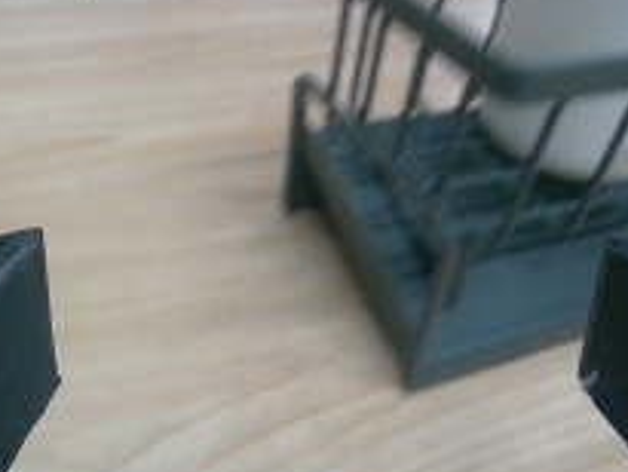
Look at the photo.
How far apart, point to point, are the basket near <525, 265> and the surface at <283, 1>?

291 millimeters

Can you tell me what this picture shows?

Two dark gripper jaws frame a blurry view of a dark rack with thin bars, holding a pale rounded object, on a light wood-grain surface.

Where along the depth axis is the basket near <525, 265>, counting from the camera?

222 millimeters

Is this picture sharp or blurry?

It is blurry, with soft edges across most of the scene.

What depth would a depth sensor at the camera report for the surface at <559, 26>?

194 millimeters

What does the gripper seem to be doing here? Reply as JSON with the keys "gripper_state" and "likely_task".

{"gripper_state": "open, with nothing held between the jaws", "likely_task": "unclear from one frame; possibly approaching the rack or the pale object in it"}

